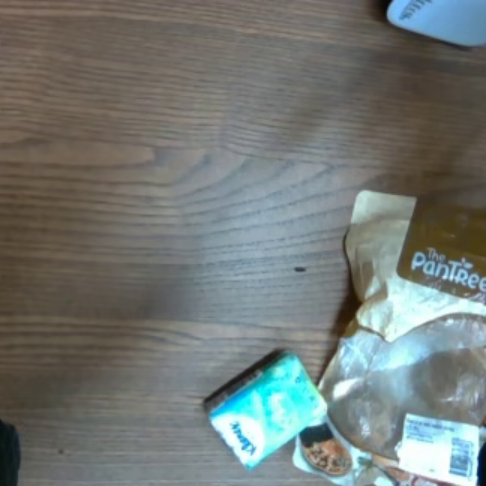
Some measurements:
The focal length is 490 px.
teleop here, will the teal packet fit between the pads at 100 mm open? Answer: yes
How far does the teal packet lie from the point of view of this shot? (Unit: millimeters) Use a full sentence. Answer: From the lens, the teal packet is about 342 mm away.
